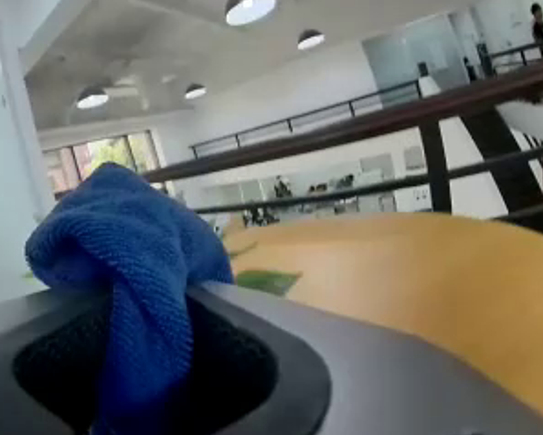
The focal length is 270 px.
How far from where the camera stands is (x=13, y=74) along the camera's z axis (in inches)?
44.13

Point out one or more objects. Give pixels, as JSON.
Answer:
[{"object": "cloth", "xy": [123, 276]}]

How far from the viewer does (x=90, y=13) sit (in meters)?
2.611

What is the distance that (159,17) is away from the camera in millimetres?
3655

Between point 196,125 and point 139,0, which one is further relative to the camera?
point 196,125

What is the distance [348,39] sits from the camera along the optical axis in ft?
17.896

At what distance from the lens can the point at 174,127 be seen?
710.6cm

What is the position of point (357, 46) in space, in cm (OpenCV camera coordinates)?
(210.1, -344.6, 552.6)

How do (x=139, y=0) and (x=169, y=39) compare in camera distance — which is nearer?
(x=139, y=0)

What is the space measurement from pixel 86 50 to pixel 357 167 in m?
6.741

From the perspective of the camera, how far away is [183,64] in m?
5.671

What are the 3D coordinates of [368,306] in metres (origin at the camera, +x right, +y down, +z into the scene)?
(0.159, 0.143, 0.482)

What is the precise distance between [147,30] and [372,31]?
183.77 inches

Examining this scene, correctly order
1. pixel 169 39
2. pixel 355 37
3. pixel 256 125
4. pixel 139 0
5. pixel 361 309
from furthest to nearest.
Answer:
pixel 256 125 → pixel 355 37 → pixel 169 39 → pixel 139 0 → pixel 361 309

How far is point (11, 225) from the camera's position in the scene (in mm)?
1263

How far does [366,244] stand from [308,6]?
251.30 inches

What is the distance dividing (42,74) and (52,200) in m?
3.651

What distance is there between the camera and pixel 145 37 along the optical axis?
4139 millimetres
